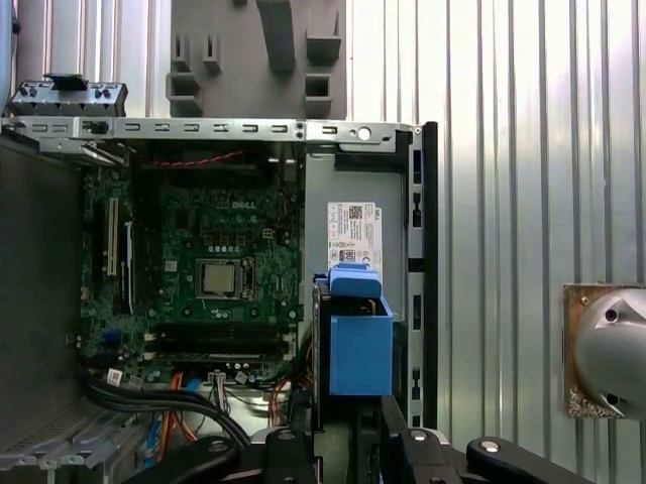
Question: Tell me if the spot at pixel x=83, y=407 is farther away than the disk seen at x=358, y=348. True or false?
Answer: true

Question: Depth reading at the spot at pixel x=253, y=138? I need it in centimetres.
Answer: Around 29.9 cm.

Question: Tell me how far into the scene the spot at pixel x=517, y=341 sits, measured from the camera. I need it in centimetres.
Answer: Estimated at 47.5 cm.

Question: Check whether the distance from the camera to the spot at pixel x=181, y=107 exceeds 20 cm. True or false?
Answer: true

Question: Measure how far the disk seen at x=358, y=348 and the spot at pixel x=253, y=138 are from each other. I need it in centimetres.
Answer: I'd say 21.6 cm.

